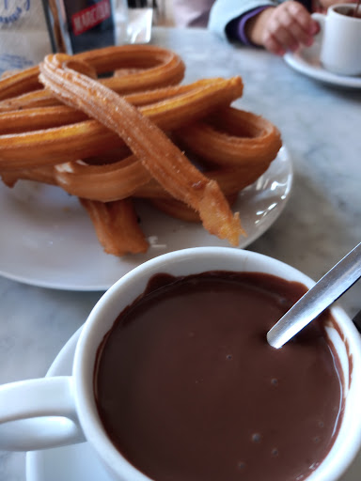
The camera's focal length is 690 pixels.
Prompt: Which is closest to the camera between the fried churro dough near 232,138 and point 287,346?
Response: Point 287,346

Prompt: ok so point 205,200 and point 339,193, which one is further away from the camera in this shot
Response: Point 339,193

Prompt: Between the fried churro dough near 232,138 and point 205,200, what's the distance, in centimeters?
Response: 5.7 cm

Prompt: Tell me how far into the scene point 217,301 sits, measured from the camera. In centimeters, please.
Response: 31.9 cm

Prompt: How far off is point 339,193 from point 217,301, in centimeters?
Response: 17.5 cm

